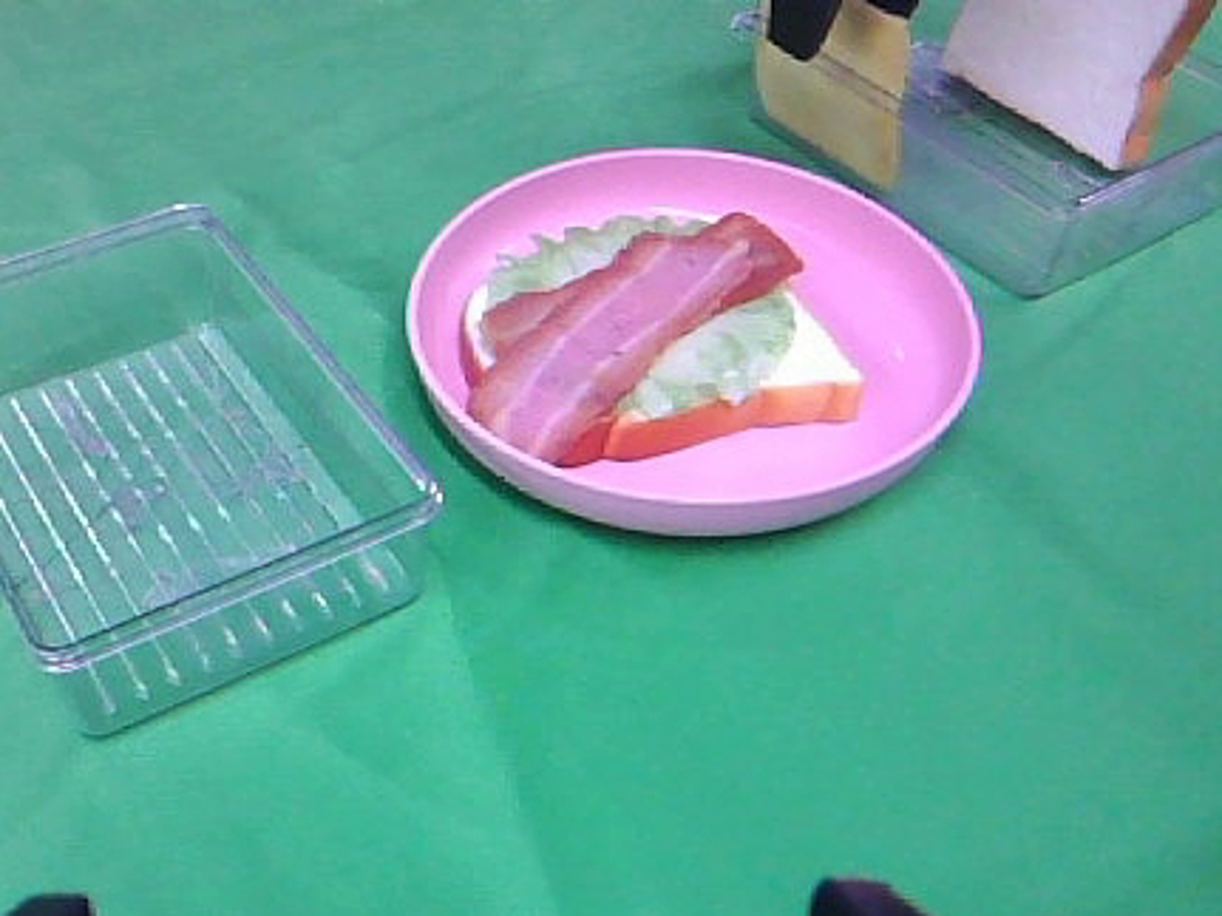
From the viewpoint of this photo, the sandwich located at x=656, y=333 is 514mm away.
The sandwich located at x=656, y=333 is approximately 130mm in width.
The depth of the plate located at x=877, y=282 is 557mm.
